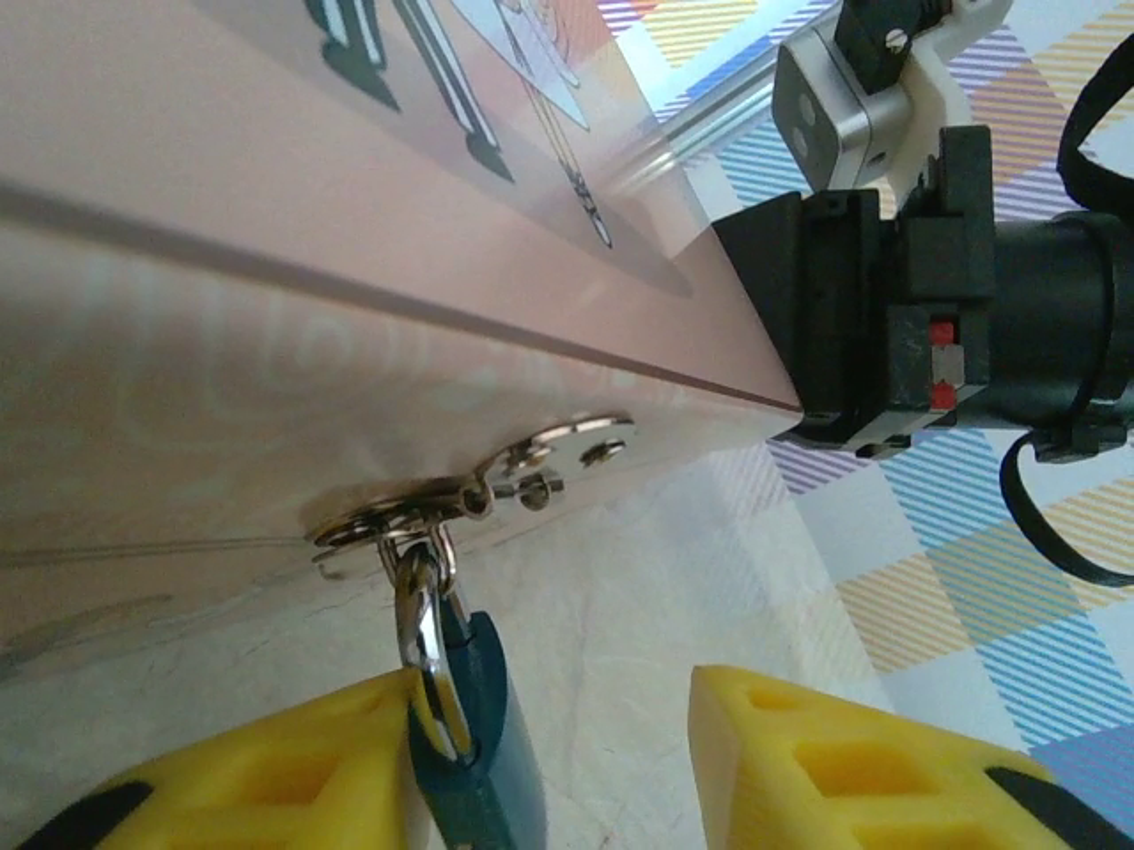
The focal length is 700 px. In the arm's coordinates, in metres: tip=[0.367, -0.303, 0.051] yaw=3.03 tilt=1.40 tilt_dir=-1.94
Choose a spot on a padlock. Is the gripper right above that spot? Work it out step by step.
Padlock: pixel (497, 765)
Spot straight below the gripper: (344, 758)
Gap right in the image ≈ -0.014 m (measured parallel to the ground, though from here the point appears right of the landing spot)
Gap up in the image ≈ -0.015 m
Image right, in the arm's axes = (cos(yaw), sin(yaw)) = (cos(3.03), sin(3.03)) = (-0.994, 0.111)
Image up, in the arm's axes = (-sin(yaw), cos(yaw)) = (-0.111, -0.994)
Move = gap right × image right + gap up × image up = -0.014 × (-0.994, 0.111) + (-0.015) × (-0.111, -0.994) = (0.016, 0.013) m
Goal = tip + move = (0.367, -0.303) + (0.016, 0.013) = (0.383, -0.290) m
Distance to move = √(0.016² + 0.013²) = 0.021 m
Lined up (within 0.02 m)? 0.021 ≥ 0.02, so no
